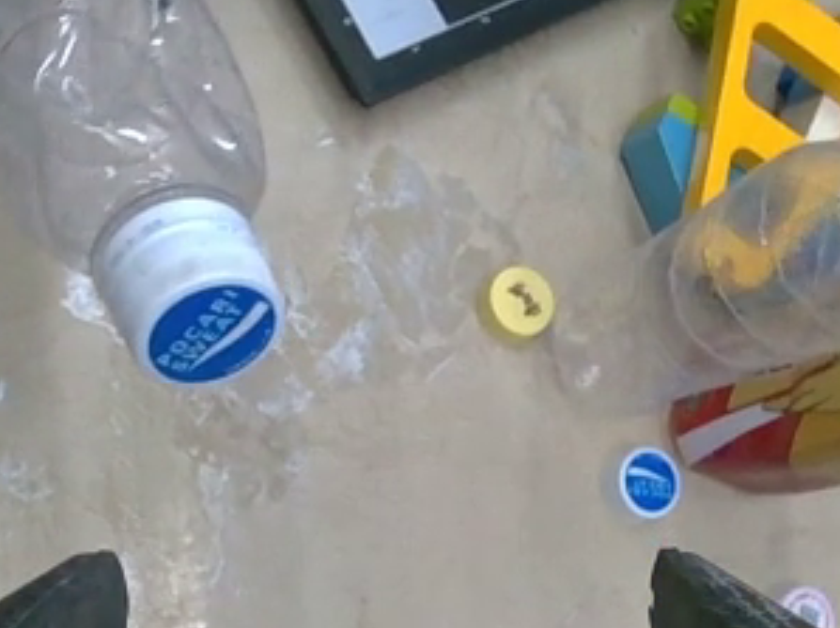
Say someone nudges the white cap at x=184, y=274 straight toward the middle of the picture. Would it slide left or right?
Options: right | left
right
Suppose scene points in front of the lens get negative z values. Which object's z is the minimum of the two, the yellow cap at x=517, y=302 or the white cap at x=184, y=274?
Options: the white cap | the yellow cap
the yellow cap
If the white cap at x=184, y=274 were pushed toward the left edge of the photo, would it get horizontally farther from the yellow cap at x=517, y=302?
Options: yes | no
yes
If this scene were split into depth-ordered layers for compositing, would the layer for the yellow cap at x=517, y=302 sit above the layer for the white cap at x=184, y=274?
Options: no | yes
no
